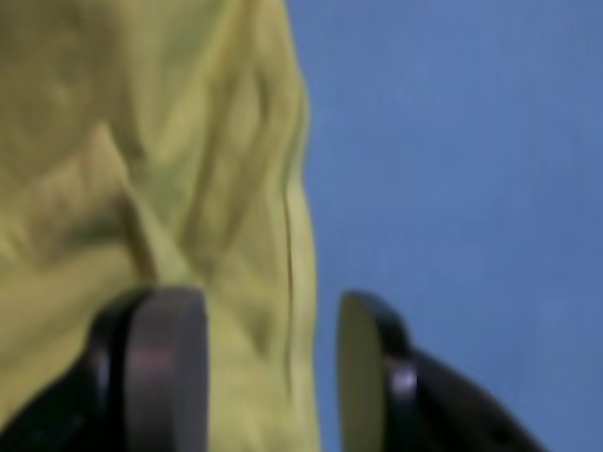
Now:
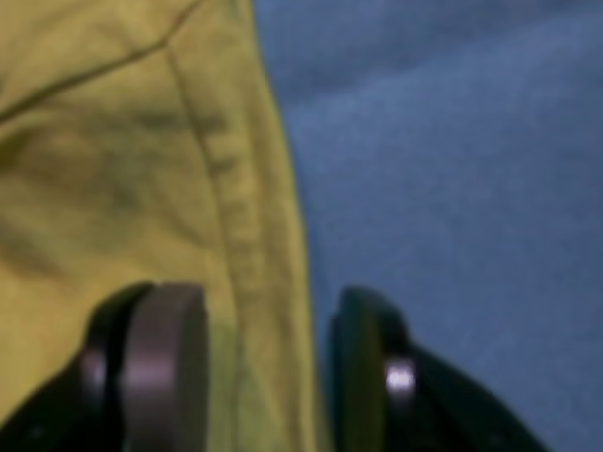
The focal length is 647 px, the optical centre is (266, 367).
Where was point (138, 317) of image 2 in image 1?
on the gripper
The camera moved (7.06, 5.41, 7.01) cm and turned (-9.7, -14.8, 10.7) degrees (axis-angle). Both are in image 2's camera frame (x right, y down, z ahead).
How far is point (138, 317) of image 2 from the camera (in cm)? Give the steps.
Match in image 1: it moves with the camera, so can't triangulate
Estimated depth ≈ 9.2 cm
